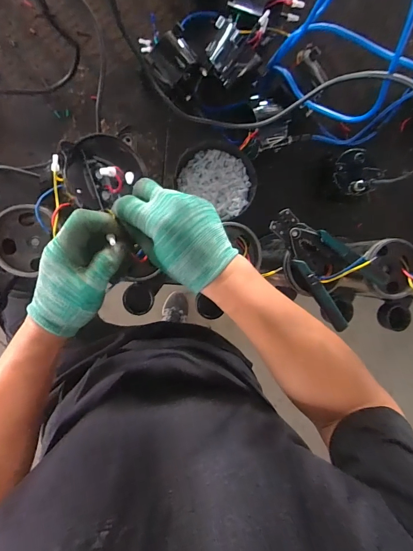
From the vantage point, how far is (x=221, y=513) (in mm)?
218

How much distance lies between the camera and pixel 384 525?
0.740 ft

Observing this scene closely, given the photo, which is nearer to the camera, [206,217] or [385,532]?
[385,532]

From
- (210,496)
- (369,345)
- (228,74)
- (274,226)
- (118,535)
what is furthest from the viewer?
(369,345)

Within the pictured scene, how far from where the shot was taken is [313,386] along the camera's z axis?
0.353 m

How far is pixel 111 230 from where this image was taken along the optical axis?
0.338 m

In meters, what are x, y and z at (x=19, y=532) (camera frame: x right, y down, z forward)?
(-0.128, 0.177, 0.221)

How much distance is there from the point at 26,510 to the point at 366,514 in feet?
0.817

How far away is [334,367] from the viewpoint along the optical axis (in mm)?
349

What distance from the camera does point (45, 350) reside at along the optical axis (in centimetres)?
33.9

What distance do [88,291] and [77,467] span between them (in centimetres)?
15.4

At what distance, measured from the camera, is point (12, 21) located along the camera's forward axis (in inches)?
21.70

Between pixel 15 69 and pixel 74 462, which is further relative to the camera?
pixel 15 69

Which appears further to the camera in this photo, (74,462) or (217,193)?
(217,193)

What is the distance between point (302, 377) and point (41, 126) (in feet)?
1.921

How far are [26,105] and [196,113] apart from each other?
299 mm

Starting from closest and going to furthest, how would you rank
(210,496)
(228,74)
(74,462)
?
(210,496) < (74,462) < (228,74)

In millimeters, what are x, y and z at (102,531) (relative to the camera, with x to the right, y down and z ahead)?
(-68, 167, 210)

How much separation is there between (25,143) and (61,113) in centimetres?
8.2

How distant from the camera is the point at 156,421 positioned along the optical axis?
31.7 centimetres

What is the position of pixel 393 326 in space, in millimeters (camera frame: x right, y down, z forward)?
(377, 103, 648)

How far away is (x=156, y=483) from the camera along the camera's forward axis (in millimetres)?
247

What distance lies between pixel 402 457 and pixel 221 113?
582mm
